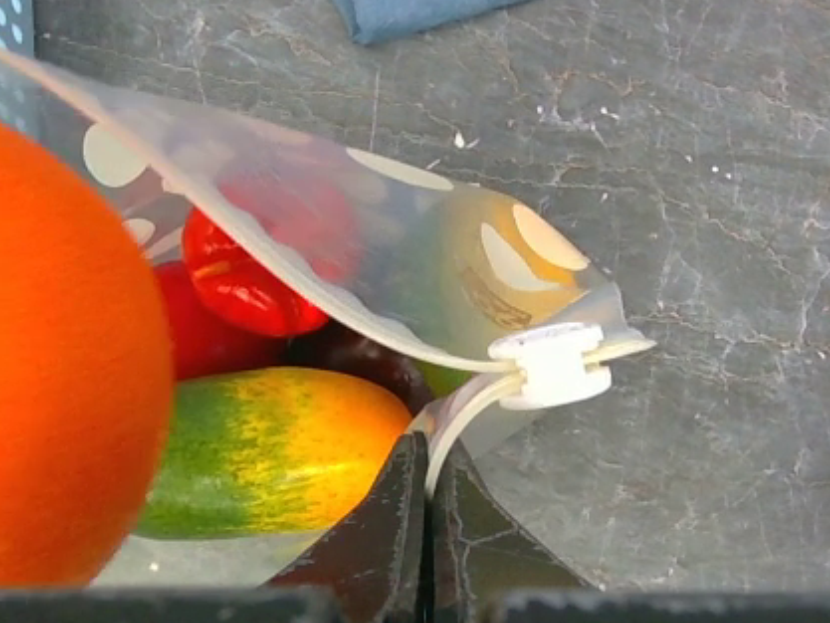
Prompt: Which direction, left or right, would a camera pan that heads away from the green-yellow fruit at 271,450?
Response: Right

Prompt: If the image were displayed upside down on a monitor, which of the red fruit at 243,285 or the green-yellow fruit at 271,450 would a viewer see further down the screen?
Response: The red fruit

